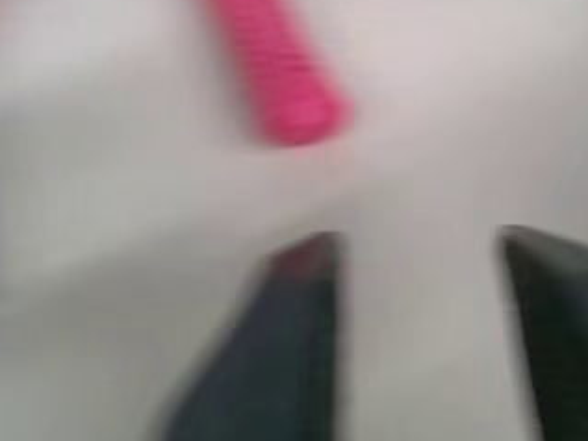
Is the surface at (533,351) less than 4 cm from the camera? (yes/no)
no
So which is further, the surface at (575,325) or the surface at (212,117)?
surface at (212,117)
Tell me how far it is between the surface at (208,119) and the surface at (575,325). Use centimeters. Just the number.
11.9
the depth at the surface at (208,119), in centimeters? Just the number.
17.4
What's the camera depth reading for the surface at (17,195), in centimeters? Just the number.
16.2
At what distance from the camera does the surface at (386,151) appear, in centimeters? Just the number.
17.3
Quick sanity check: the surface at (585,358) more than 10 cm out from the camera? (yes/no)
no
